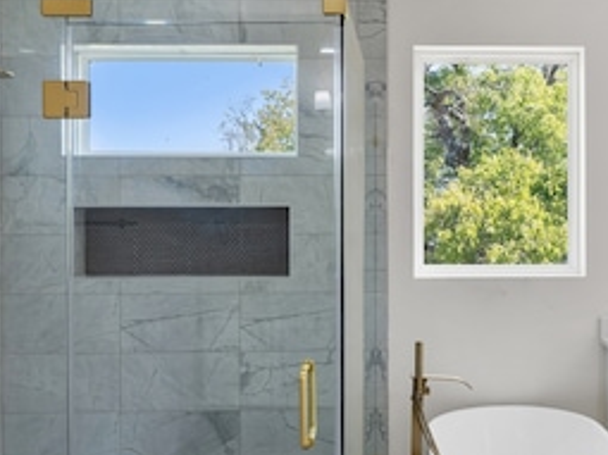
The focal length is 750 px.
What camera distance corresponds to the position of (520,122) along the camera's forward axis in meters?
3.39

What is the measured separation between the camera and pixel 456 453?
9.76ft

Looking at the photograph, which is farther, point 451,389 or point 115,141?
point 451,389

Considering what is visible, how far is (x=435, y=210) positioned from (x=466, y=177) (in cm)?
21

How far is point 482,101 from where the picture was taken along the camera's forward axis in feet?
11.2

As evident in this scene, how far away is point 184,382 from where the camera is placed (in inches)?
83.4

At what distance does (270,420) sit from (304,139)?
30.5 inches

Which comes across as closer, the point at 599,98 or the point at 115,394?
the point at 115,394

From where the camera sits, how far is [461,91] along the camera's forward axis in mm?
3416

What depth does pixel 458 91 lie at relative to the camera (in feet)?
11.2

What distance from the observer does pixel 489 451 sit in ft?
9.98

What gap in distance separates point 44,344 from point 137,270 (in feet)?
0.99

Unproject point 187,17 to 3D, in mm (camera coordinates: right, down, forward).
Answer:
(-290, -547, 2103)

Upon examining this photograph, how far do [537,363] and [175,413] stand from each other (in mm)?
1776

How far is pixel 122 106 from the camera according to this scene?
205 centimetres

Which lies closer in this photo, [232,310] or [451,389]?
[232,310]

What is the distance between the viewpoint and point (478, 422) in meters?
3.06

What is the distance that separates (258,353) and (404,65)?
173 cm

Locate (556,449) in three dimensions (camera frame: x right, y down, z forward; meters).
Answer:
(1.06, 0.93, 2.96)

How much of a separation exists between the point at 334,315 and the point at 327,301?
44 mm

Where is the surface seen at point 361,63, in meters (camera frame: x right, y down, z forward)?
(0.24, -0.65, 3.01)
